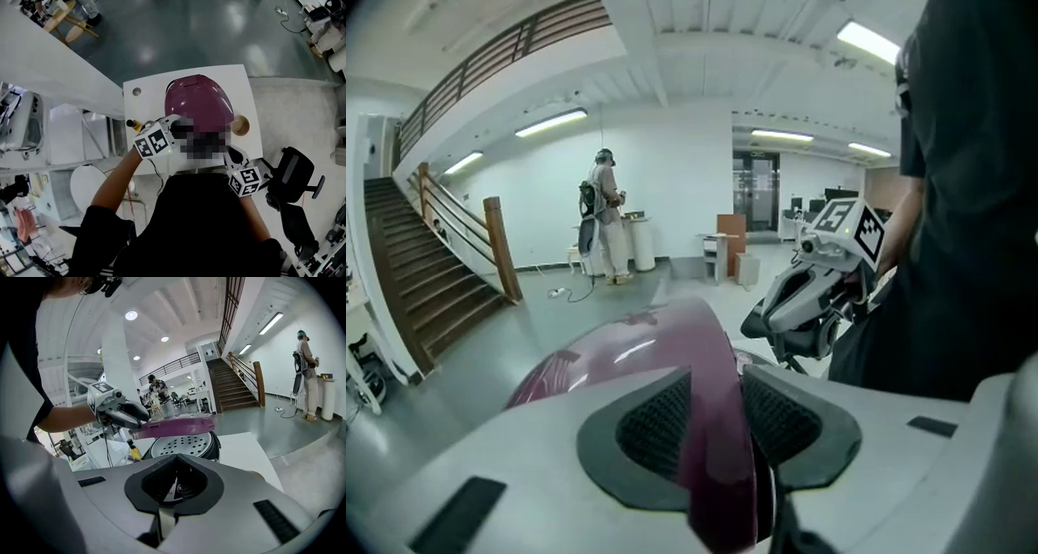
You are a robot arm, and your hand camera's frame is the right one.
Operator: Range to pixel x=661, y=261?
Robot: 317.1 cm
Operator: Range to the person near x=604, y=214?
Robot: 209.8 cm
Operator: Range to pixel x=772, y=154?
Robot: 430.1 cm
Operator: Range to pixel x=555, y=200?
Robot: 283.4 cm
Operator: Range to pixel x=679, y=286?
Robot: 274.3 cm
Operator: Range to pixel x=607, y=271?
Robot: 240.5 cm
